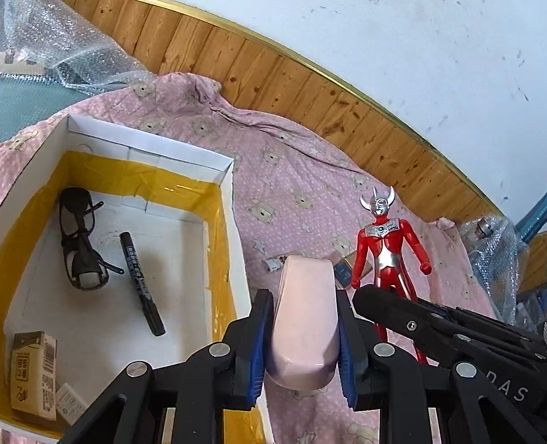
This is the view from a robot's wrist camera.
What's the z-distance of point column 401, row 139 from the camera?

70.9 cm

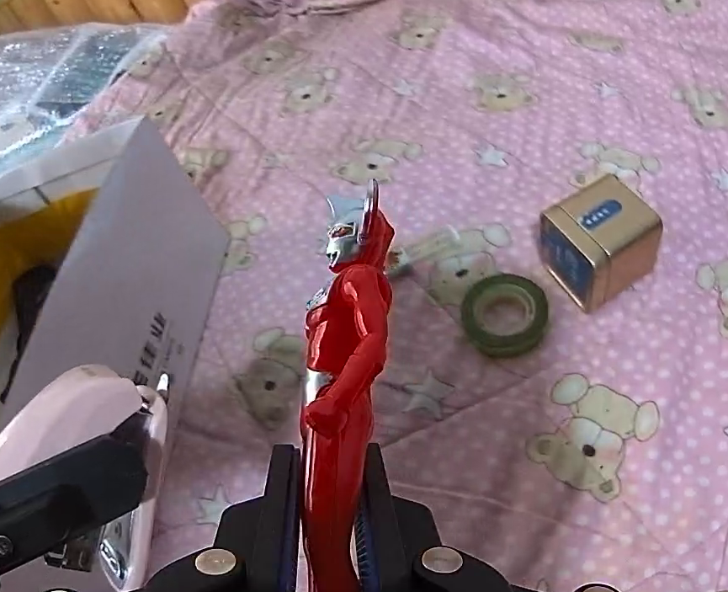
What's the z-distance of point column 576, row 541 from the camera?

19.9 cm

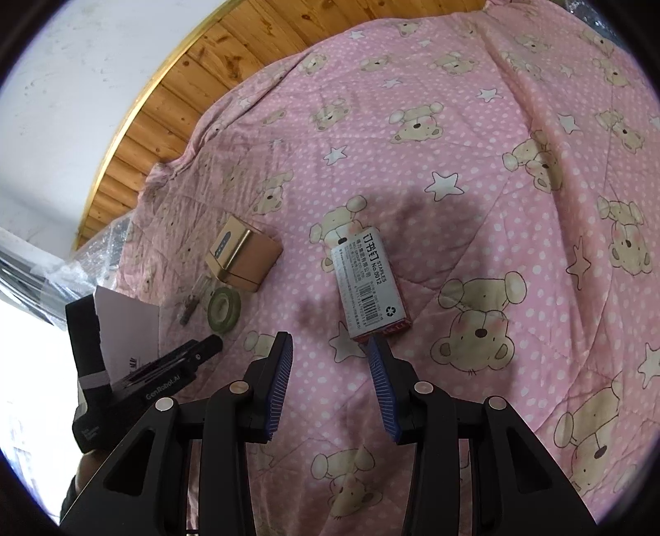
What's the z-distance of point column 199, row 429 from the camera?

6.2 cm

